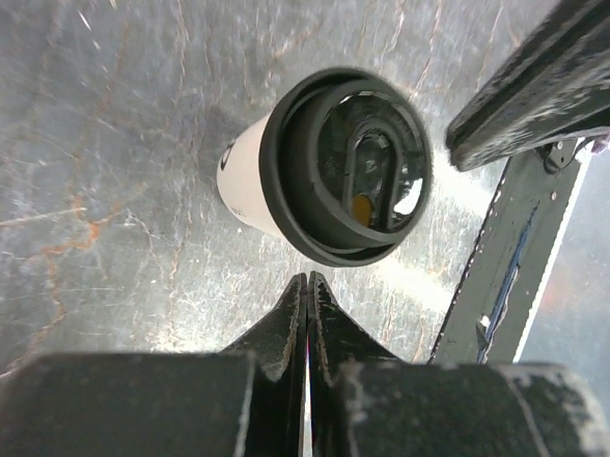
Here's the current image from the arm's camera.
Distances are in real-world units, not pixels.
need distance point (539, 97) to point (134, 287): 0.227 m
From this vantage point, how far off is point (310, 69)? 0.293 m
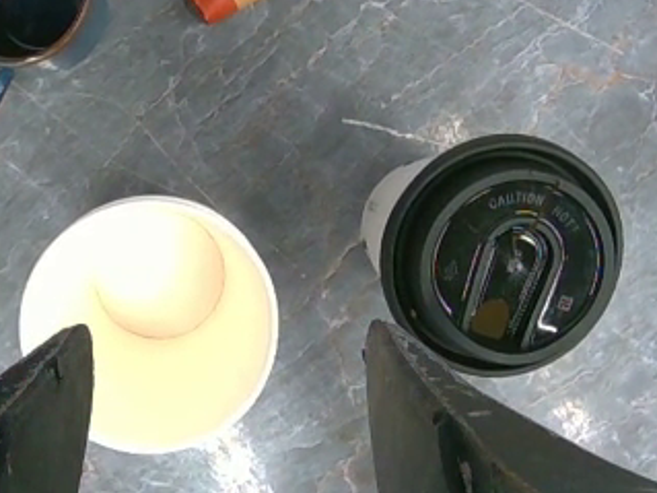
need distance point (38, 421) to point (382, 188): 0.280 m
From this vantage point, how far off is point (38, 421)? 0.105 m
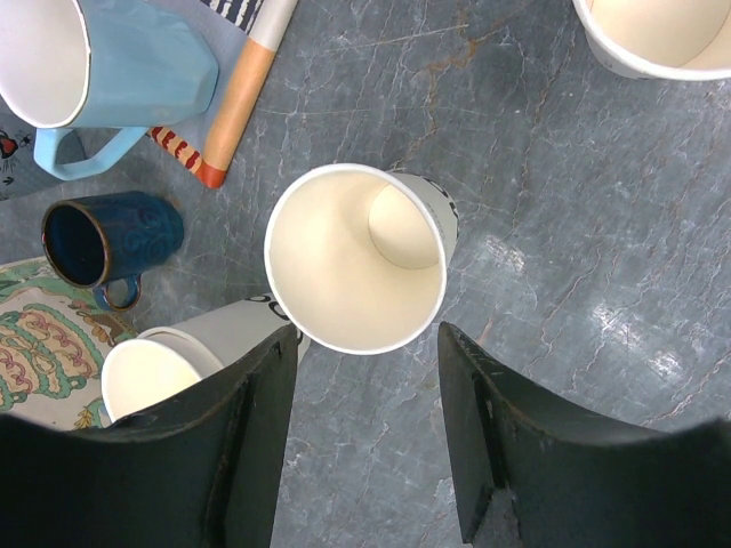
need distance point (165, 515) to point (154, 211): 0.326 m
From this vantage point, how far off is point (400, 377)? 0.338 m
